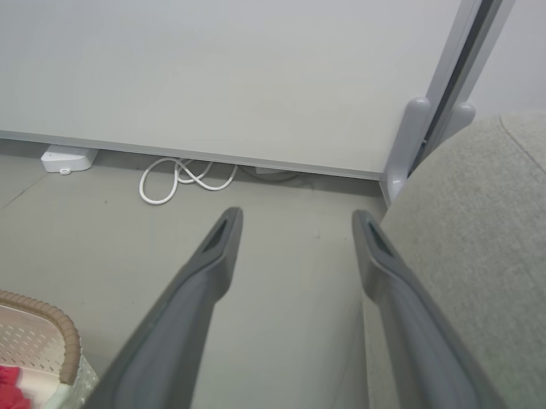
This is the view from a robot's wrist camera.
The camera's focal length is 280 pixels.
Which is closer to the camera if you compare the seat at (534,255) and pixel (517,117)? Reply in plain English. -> Of the seat at (534,255) and pixel (517,117), the camera is closer to the seat at (534,255).
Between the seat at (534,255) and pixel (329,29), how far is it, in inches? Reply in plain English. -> Between pixel (329,29) and the seat at (534,255), the distance is 16.3 inches.
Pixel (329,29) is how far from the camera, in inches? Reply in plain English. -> Pixel (329,29) is at a depth of 16.0 inches.
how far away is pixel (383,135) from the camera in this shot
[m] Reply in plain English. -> In camera coordinates, pixel (383,135) has a depth of 0.507 metres.
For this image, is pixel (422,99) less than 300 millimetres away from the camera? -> no
